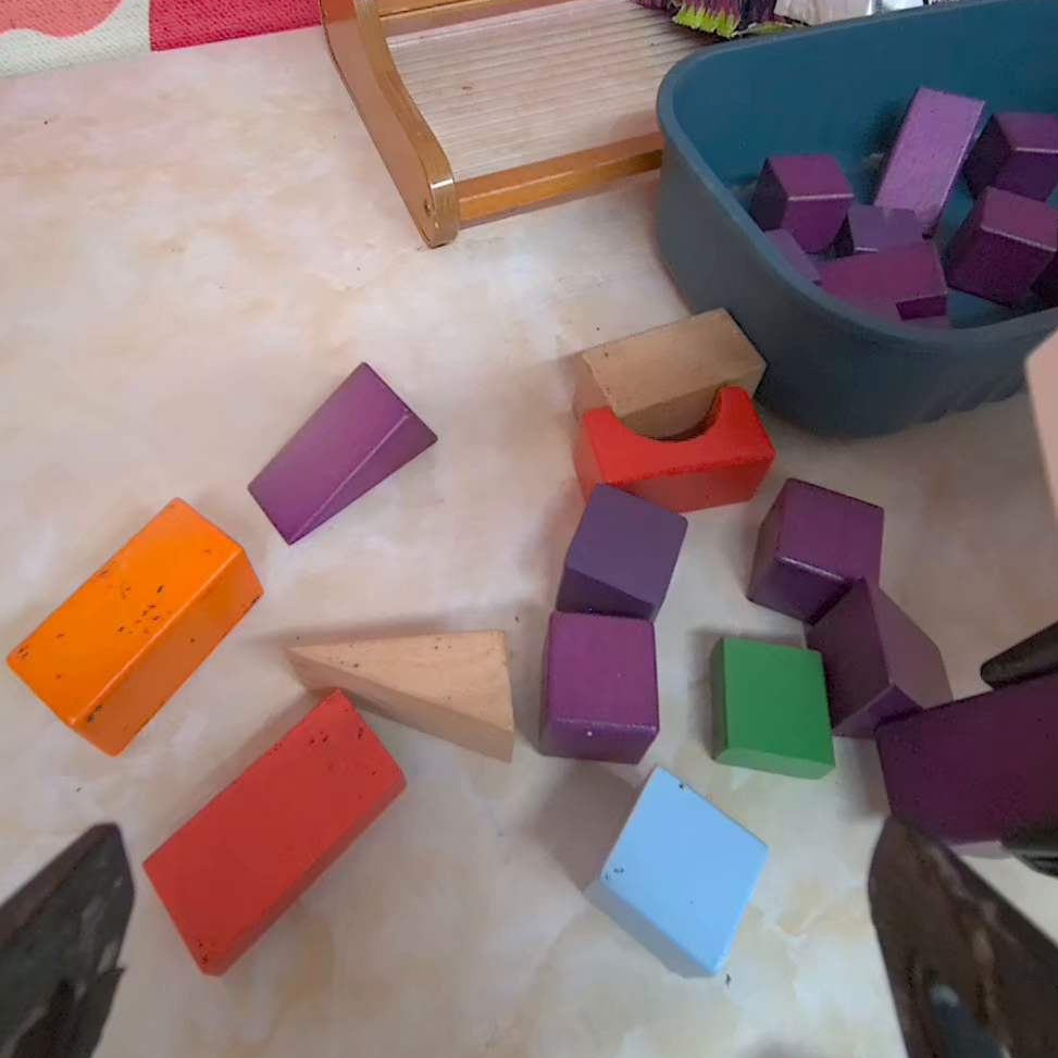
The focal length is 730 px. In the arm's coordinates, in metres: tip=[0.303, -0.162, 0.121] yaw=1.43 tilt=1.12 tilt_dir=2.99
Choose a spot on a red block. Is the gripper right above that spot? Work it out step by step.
Red block: pixel (276, 826)
Where the gripper would land: (483, 937)
Gap right in the picture ≈ -0.052 m
Gap up in the picture ≈ 0.021 m
Picture right, in the arm's axes = (cos(yaw), sin(yaw)) = (cos(1.43), sin(1.43)) = (0.140, 0.990)
Picture up, in the arm's axes = (-sin(yaw), cos(yaw)) = (-0.990, 0.140)
Move = gap right * picture right + gap up * picture up = -0.052 * (0.140, 0.990) + 0.021 * (-0.990, 0.140) = (-0.028, -0.049) m
Target = tip + move = (0.303, -0.162) + (-0.028, -0.049) = (0.275, -0.211) m
Length of the move = sqrt((-0.028)^2 + (-0.049)^2) = 0.056 m
Lined up (within 0.02 m)? 0.056 >= 0.02, so no
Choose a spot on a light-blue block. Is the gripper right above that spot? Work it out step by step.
Light-blue block: pixel (682, 872)
Where the gripper would land: (483, 937)
Gap right in the picture ≈ 0.045 m
Gap up in the picture ≈ 0.008 m
Picture right, in the arm's axes = (cos(yaw), sin(yaw)) = (cos(1.43), sin(1.43)) = (0.140, 0.990)
Picture up, in the arm's axes = (-sin(yaw), cos(yaw)) = (-0.990, 0.140)
Move = gap right * picture right + gap up * picture up = 0.045 * (0.140, 0.990) + 0.008 * (-0.990, 0.140) = (-0.002, 0.046) m
Target = tip + move = (0.303, -0.162) + (-0.002, 0.046) = (0.301, -0.116) m
Length of the move = sqrt((-0.002)^2 + 0.046^2) = 0.046 m
Lined up (within 0.02 m)? 0.046 >= 0.02, so no
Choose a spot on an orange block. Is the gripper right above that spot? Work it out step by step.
Orange block: pixel (138, 627)
Where the gripper would land: (483, 937)
Gap right in the picture ≈ -0.093 m
Gap up in the picture ≈ 0.065 m
Picture right, in the arm's axes = (cos(yaw), sin(yaw)) = (cos(1.43), sin(1.43)) = (0.140, 0.990)
Picture up, in the arm's axes = (-sin(yaw), cos(yaw)) = (-0.990, 0.140)
Move = gap right * picture right + gap up * picture up = -0.093 * (0.140, 0.990) + 0.065 * (-0.990, 0.140) = (-0.077, -0.083) m
Target = tip + move = (0.303, -0.162) + (-0.077, -0.083) = (0.226, -0.245) m
Length of the move = sqrt((-0.077)^2 + (-0.083)^2) = 0.113 m
Lined up (within 0.02 m)? 0.113 >= 0.02, so no
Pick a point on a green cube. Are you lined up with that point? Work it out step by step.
Green cube: pixel (769, 677)
Where the gripper would land: (483, 937)
Gap right in the picture ≈ 0.082 m
Gap up in the picture ≈ 0.056 m
Picture right, in the arm's axes = (cos(yaw), sin(yaw)) = (cos(1.43), sin(1.43)) = (0.140, 0.990)
Picture up, in the arm's axes = (-sin(yaw), cos(yaw)) = (-0.990, 0.140)
Move = gap right * picture right + gap up * picture up = 0.082 * (0.140, 0.990) + 0.056 * (-0.990, 0.140) = (-0.044, 0.089) m
Target = tip + move = (0.303, -0.162) + (-0.044, 0.089) = (0.259, -0.073) m
Length of the move = sqrt((-0.044)^2 + 0.089^2) = 0.099 m
Lined up (within 0.02 m)? 0.099 >= 0.02, so no
